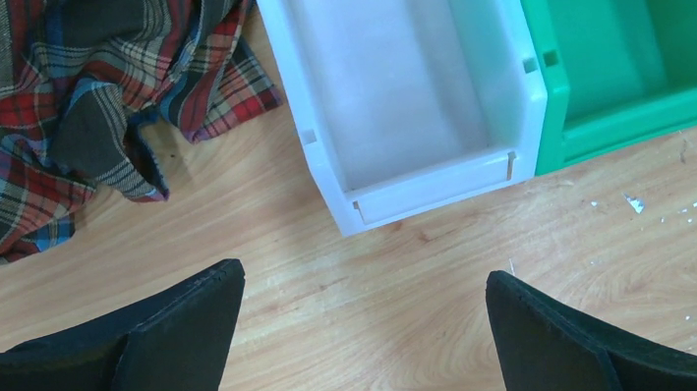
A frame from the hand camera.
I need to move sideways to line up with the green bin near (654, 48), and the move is 18 cm to the right.
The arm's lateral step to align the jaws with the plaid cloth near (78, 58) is 16 cm to the left.
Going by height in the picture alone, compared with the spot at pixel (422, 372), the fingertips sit higher.
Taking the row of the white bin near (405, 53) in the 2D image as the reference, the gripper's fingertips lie below it.
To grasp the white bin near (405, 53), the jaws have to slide right.
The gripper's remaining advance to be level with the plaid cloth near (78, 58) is 14 cm.
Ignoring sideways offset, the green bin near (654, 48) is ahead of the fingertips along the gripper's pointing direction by 18 cm.
